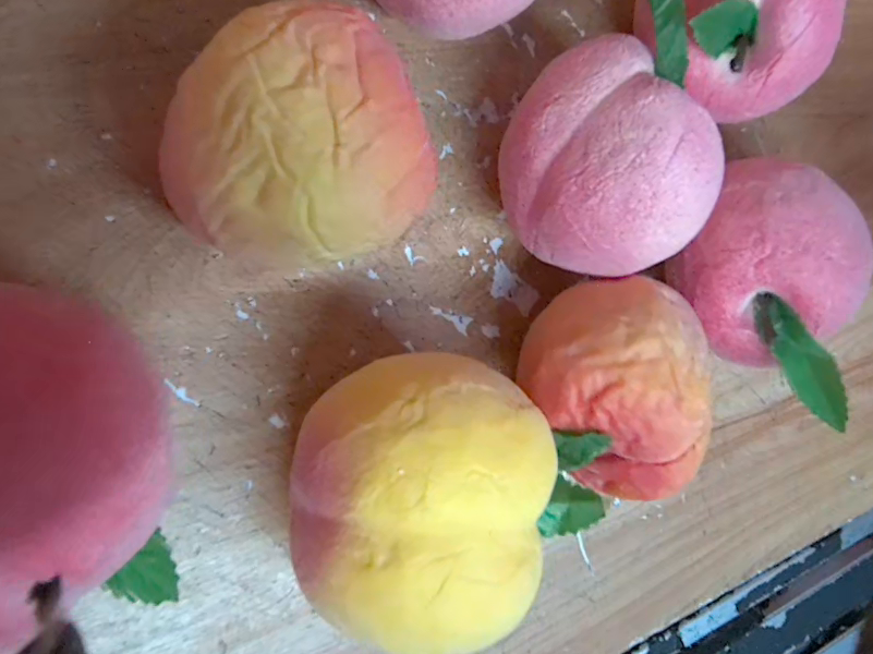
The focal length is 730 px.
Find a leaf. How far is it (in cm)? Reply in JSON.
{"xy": [810, 367], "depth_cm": 25.6}
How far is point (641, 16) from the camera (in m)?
0.27
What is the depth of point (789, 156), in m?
0.35
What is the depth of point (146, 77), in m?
0.22
